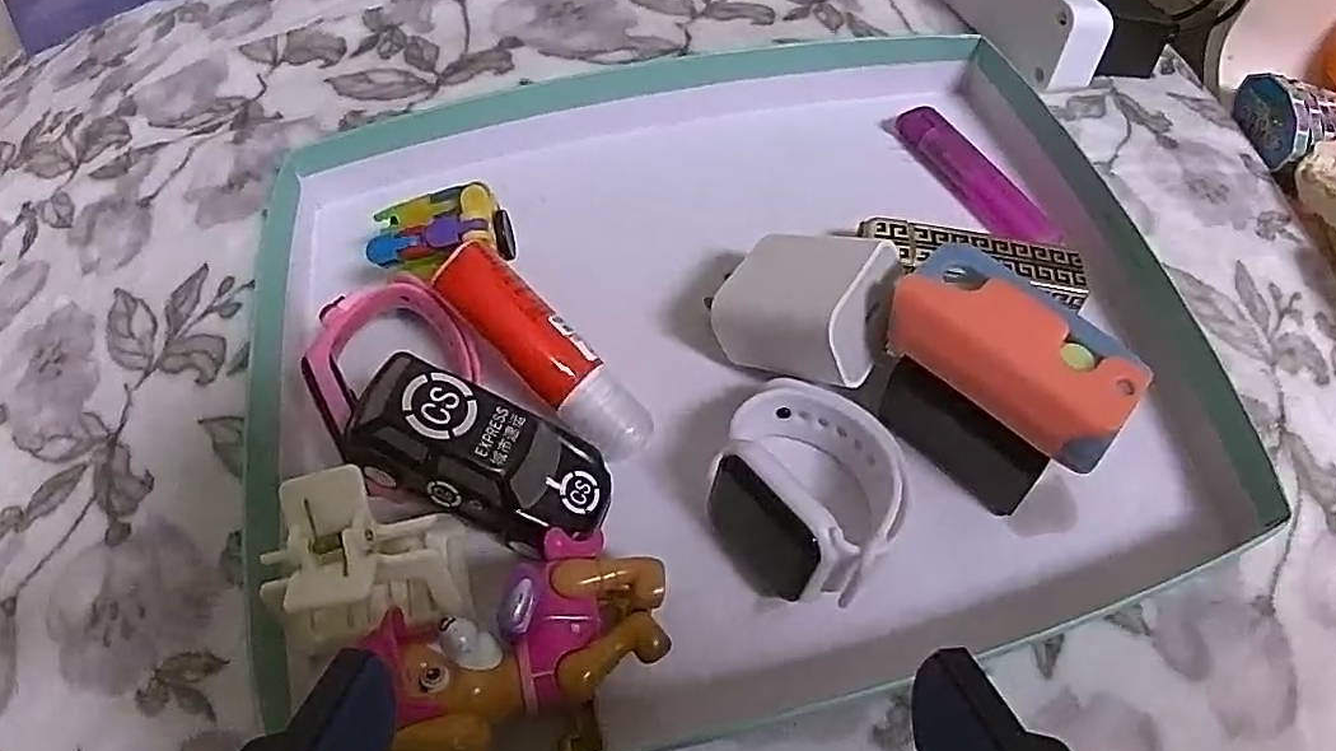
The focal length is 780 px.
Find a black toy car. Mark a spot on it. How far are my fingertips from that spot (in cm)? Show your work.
Where the fingertips would meet: pixel (654, 666), depth ≈ 12.9 cm
Black toy car: pixel (481, 456), depth ≈ 18.9 cm
Forward = object depth - fingertip depth = 18.9 - 12.9 = 6.0 cm
Right of the fingertips ≈ -4.2 cm
Down from the fingertips ≈ -3.5 cm
Total distance = √(forward² + right² + down²) = √(6.0² + (-4.2)² + (-3.5)²) = 8.1 cm
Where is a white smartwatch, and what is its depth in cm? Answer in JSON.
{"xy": [806, 507], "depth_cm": 17.9}
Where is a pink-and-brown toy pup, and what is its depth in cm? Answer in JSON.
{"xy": [526, 659], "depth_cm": 17.5}
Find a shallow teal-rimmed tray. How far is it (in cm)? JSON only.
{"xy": [779, 161], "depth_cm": 28.0}
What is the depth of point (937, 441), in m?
0.209
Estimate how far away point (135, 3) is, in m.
0.411
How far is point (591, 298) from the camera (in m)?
0.253
